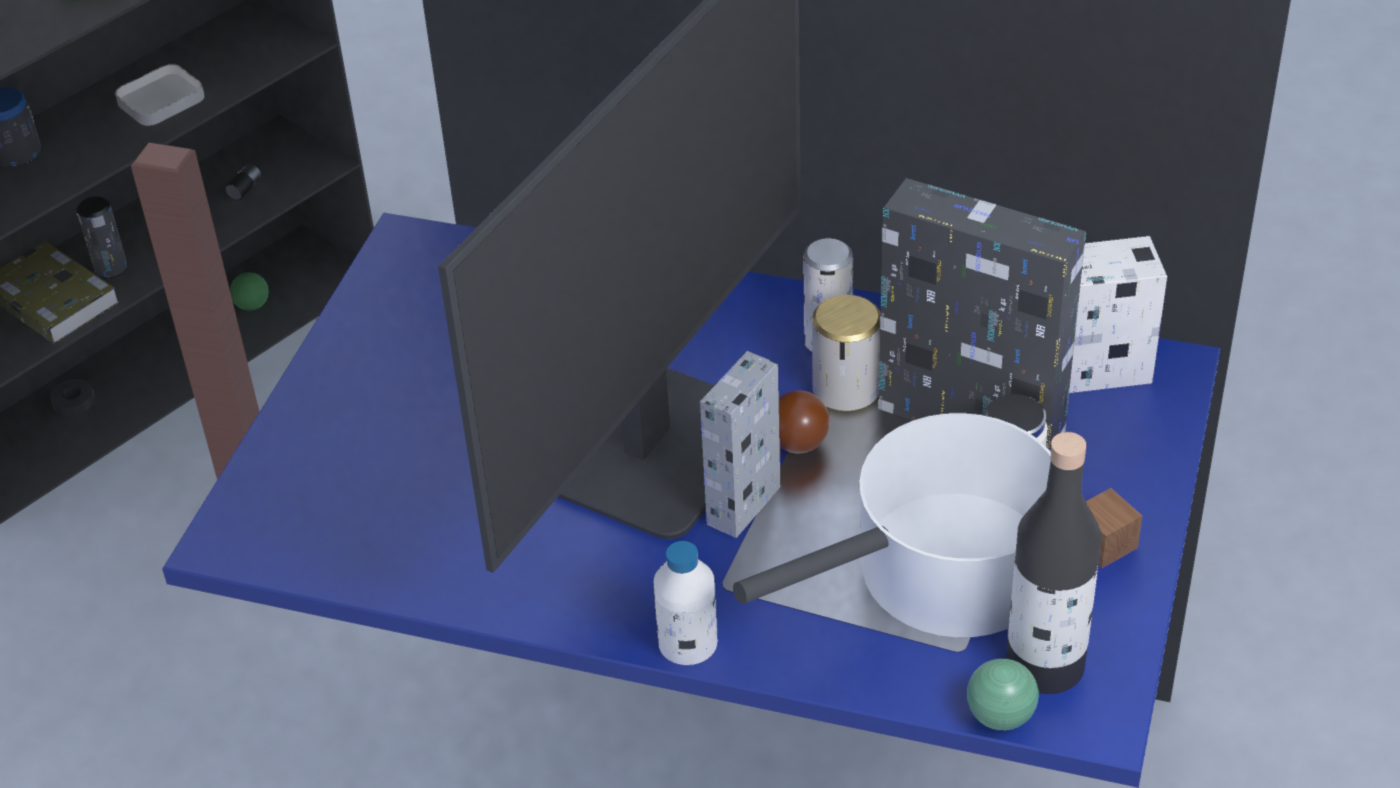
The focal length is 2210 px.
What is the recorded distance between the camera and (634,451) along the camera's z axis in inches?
92.52

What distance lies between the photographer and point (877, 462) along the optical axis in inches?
87.26

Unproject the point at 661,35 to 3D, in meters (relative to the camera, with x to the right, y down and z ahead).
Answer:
(-0.046, -0.430, 2.653)

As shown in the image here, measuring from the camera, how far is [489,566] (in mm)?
2101

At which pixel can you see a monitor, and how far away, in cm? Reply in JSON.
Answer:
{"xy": [623, 279], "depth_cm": 214.2}

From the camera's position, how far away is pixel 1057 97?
8.365ft

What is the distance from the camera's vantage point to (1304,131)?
13.687 feet

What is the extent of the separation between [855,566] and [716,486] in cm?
16.3

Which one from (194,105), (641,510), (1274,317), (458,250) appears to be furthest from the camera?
(1274,317)

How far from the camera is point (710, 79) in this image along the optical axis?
216.5 cm

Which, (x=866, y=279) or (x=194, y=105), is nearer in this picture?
(x=866, y=279)

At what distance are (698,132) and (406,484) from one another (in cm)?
50.2

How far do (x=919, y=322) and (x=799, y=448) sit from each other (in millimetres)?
184

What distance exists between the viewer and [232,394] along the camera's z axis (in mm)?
3305

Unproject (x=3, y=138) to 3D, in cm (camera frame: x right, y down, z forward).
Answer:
(-106.3, -39.0, 337.2)

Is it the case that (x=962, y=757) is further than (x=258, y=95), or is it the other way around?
(x=258, y=95)

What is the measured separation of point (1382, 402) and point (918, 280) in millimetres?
1662

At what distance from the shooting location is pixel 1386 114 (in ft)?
13.78
